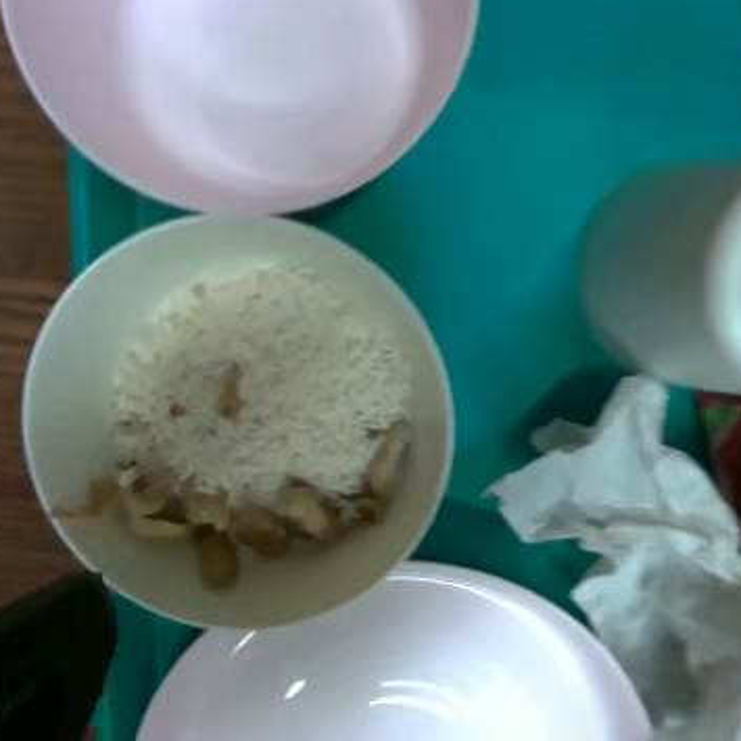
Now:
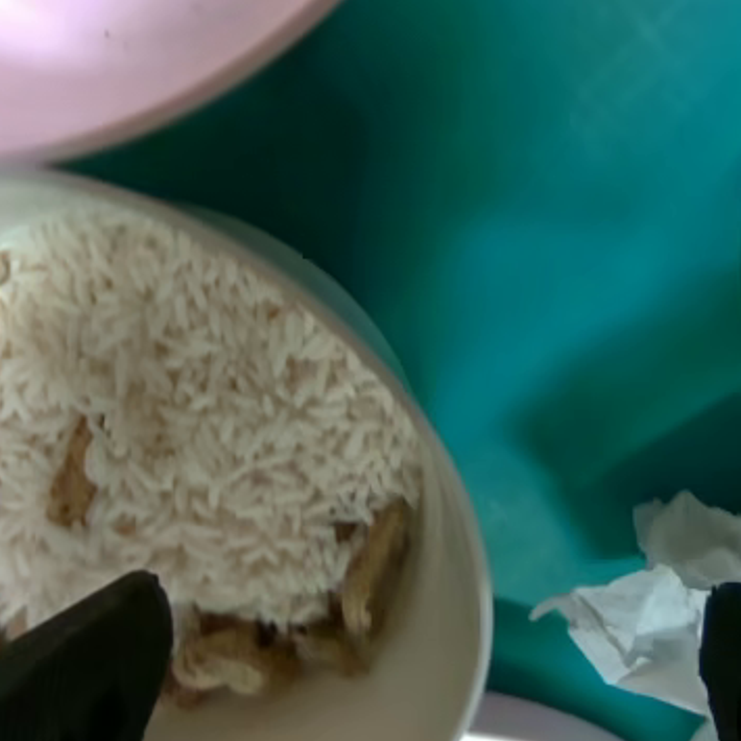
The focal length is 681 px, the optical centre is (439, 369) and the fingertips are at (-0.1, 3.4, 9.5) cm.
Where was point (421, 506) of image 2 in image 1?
[413, 421]
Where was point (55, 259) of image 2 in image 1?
[228, 285]
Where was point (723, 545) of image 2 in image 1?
[577, 441]
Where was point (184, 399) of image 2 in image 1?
[292, 354]
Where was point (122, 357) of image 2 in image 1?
[261, 333]
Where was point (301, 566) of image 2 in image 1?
[347, 452]
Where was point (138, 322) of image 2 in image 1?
[271, 316]
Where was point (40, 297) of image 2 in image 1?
[219, 304]
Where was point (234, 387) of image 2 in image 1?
[319, 349]
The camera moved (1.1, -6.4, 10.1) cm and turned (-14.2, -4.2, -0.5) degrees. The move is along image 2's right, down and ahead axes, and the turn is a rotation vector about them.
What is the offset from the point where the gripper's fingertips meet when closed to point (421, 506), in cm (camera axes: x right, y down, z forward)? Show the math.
In image 1: (413, 421)
Lens distortion: small
With the camera's turn undone = (413, 421) rotated by (14.2, 4.2, 0.5) degrees = (463, 251)
Disparity in y = 251 - 506 = -255 px
Pixels from centre = 251 - 369 = -118 px
Depth = (focal length * move down - pixels from centre * move ahead) / disparity = (681 * (-6.4) - (-118) * 10.1) / (-255) = (-4358.4 - (-1191.8)) / (-255) = -3166.6 / (-255) = 12.4 cm
Right of the camera = (x - centre x) * depth / focal length = (421 - 439) * 12.4 / 681 = -0.3 cm
Down from the camera = (y - centre y) * depth / focal length = (506 - 369) * 12.4 / 681 = 2.5 cm
Offset = (right, down, depth) - fingertips = (-0.3, 2.5, 12.4) - (-0.1, 3.4, 9.5) = (-0.2, -0.9, 2.9) cm
Between the fingers? no
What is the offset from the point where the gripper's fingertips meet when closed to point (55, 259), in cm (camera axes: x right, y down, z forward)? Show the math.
In image 1: (228, 285)
Lens distortion: small
With the camera's turn undone = (228, 285) rotated by (14.2, 4.2, 0.5) degrees = (272, 106)
Disparity in x = 272 - 55 = 217 px
Pixels from centre = 272 - 439 = -167 px
Depth = (focal length * move right - pixels from centre * move ahead) / disparity = (681 * 1.1 - (-167) * 10.1) / 217 = (749.1 - (-1686.7)) / 217 = 2435.8 / 217 = 11.2 cm
Right of the camera = (x - centre x) * depth / focal length = (55 - 439) * 11.2 / 681 = -6.3 cm
Down from the camera = (y - centre y) * depth / focal length = (259 - 369) * 11.2 / 681 = -1.8 cm
Offset = (right, down, depth) - fingertips = (-6.3, -1.8, 11.2) - (-0.1, 3.4, 9.5) = (-6.2, -5.2, 1.7) cm
Between the fingers? no
